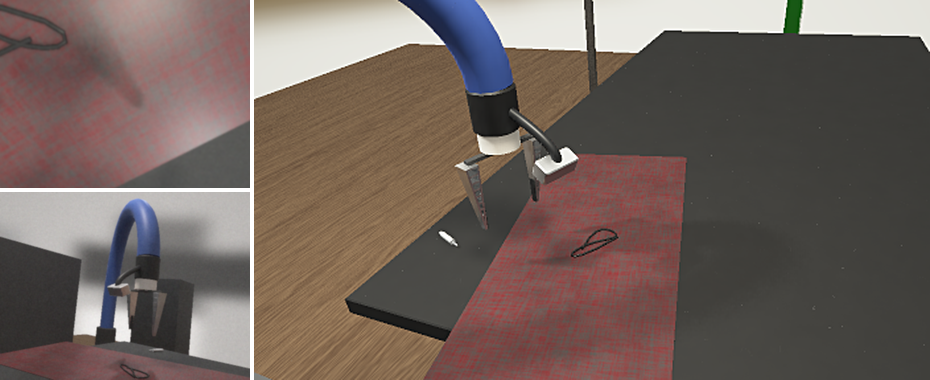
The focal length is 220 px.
Estimate the camera's range to pixel (19, 140).
16.3 centimeters

Please tell me the depth of pixel (201, 92) as seen from the camera.
16.7 centimeters

Camera-to-pixel (121, 69) range?
15.7 centimeters

